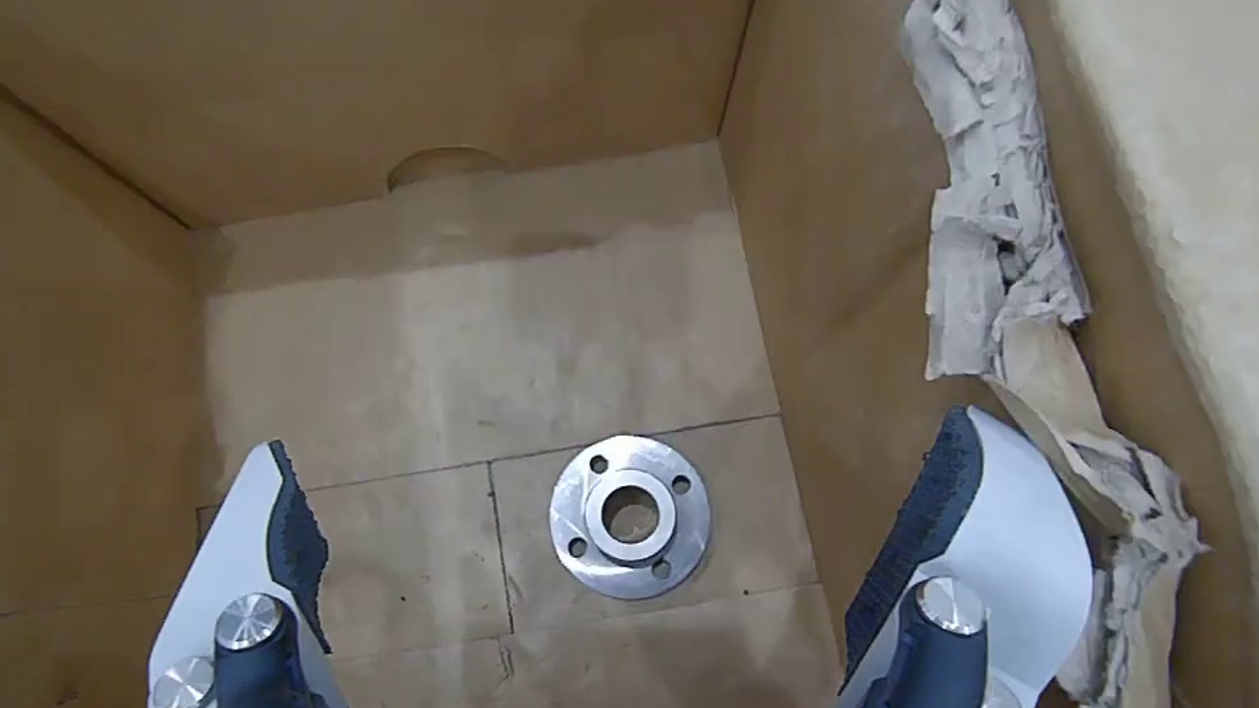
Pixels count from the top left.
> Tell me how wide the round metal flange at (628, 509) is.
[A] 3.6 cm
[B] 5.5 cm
B
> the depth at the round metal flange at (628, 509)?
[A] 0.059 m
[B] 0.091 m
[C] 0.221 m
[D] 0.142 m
C
